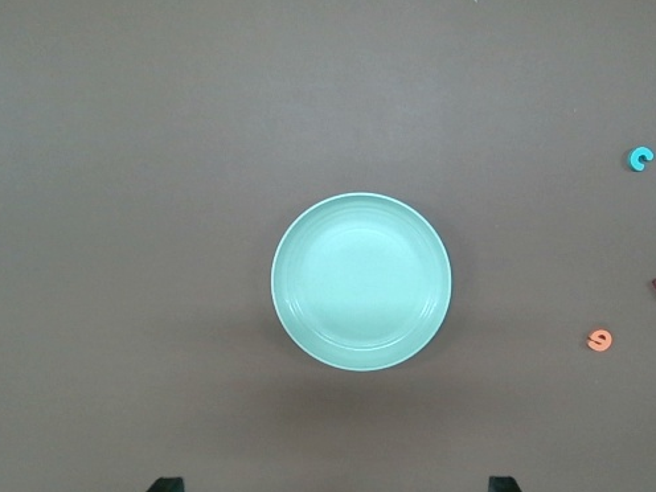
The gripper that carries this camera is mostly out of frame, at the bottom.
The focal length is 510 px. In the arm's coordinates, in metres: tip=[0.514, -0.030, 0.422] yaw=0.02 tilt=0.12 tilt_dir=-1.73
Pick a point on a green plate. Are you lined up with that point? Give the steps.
Green plate: at (361, 271)
Where the gripper would land: (369, 271)
Error right in the image ≈ -0.008 m
Error up in the image ≈ 0.000 m
Image right, in the arm's axes = (cos(yaw), sin(yaw)) = (cos(0.02), sin(0.02)) = (1.000, 0.020)
Image up, in the arm's axes = (-sin(yaw), cos(yaw)) = (-0.020, 1.000)
Move = error right × image right + error up × image up = -0.008 × (1.000, 0.020) + 0.000 × (-0.020, 1.000) = (-0.008, 0.000) m
New position = tip + move = (0.514, -0.030) + (-0.008, 0.000) = (0.506, -0.030) m
Length of the move = √((-0.008)² + 0.000²) = 0.008 m
Lined up (within 0.02 m)? 0.008 < 0.02, so yes
